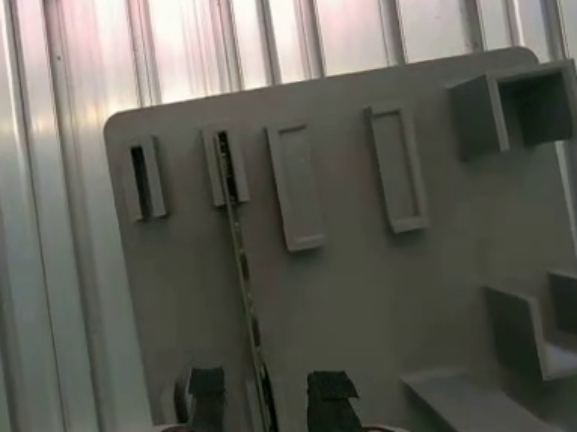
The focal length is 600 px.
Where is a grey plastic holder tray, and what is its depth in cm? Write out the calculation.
Pixel: (404, 225)
Endpoints: (136, 312), (572, 242)
Size in pixels = sqrt((572 - 136)**2 + (312 - 242)**2) = 442 px
Real size ~ 20.4 cm
Distance = focal length * real size / size in pixels = 600 * 20.4 / 442 = 27.7 cm
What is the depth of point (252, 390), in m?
0.26
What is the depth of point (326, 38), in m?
0.28
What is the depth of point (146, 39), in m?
0.29
